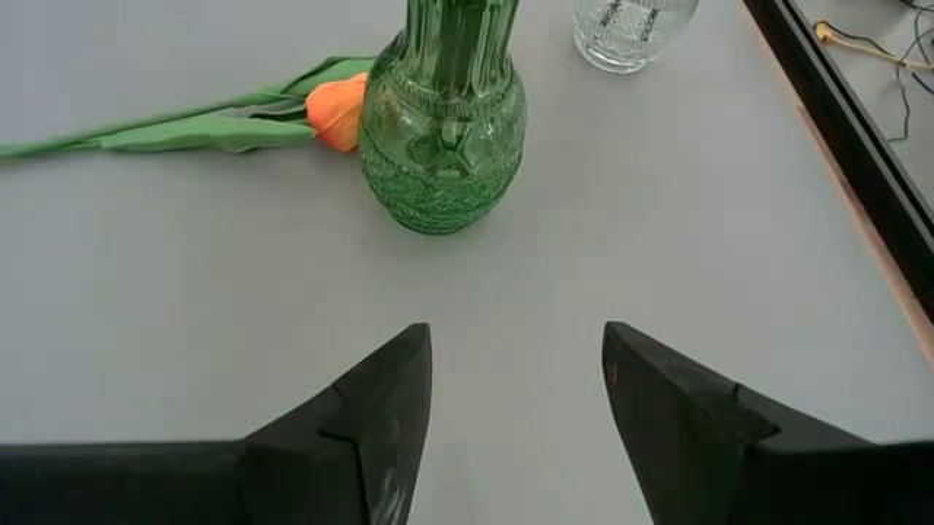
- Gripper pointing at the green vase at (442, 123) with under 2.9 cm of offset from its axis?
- no
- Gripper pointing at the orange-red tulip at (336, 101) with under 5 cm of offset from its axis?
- no
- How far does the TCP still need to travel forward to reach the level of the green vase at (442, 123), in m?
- about 0.087 m
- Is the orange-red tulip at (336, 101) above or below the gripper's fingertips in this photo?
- above
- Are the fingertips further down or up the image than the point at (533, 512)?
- up
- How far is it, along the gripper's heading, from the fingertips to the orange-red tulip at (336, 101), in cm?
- about 14.9 cm
